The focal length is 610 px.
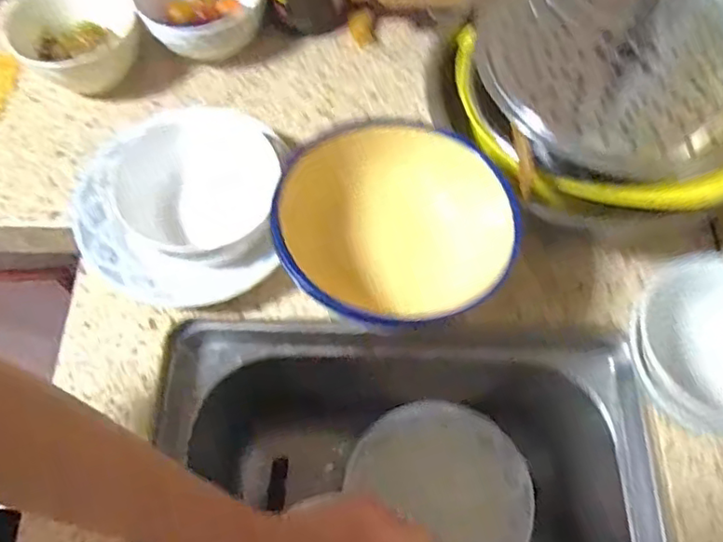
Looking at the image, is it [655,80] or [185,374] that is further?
[185,374]

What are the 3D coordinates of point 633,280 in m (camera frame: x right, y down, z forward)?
(0.239, 0.009, 0.540)

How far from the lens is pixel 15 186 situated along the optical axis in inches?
23.81

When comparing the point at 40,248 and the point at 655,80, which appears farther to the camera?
the point at 40,248

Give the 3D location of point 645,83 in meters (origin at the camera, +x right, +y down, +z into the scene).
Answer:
(0.230, -0.152, 0.503)

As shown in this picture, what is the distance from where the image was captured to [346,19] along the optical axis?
690 mm

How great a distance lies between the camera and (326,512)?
368 mm

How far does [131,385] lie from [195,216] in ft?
0.56

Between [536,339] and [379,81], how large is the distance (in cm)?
32.2

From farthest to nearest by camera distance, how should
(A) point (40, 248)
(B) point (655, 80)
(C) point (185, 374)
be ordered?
1. (A) point (40, 248)
2. (C) point (185, 374)
3. (B) point (655, 80)

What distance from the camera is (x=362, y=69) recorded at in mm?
671

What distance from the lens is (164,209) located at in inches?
22.70

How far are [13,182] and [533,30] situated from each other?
510 mm

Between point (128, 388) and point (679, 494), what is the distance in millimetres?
455

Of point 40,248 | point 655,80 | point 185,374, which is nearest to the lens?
point 655,80

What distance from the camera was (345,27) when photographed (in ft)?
2.28

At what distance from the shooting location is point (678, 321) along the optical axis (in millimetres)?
471

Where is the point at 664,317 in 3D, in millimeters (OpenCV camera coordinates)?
(234, 36, 474)

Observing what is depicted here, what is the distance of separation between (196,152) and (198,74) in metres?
0.14

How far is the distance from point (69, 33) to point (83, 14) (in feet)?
0.10

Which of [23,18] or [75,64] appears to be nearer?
[75,64]

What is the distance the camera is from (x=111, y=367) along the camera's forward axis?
521 mm

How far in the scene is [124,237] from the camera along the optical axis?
1.782ft
